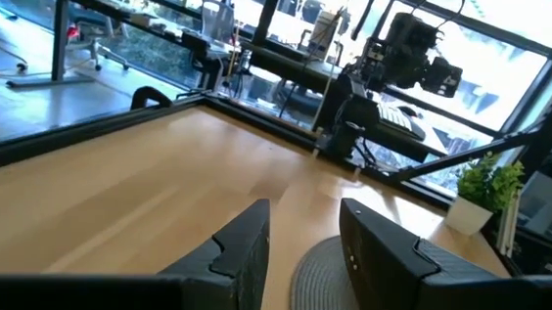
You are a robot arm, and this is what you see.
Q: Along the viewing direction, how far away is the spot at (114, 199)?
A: Roughly 37.2 centimetres.
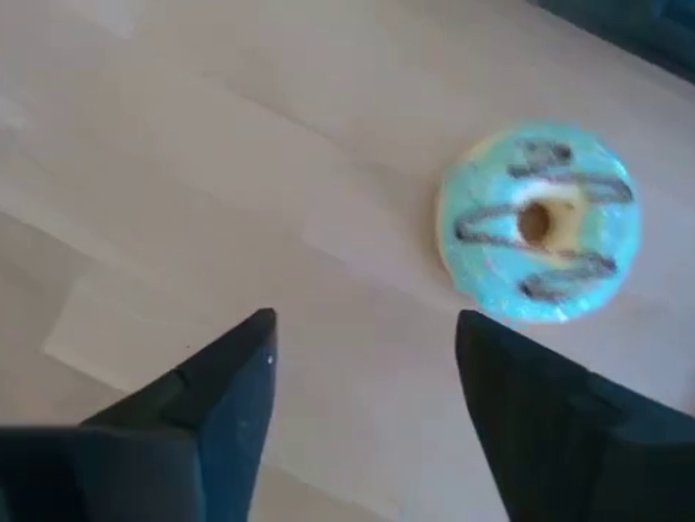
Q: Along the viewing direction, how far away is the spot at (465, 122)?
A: Roughly 21.4 centimetres.
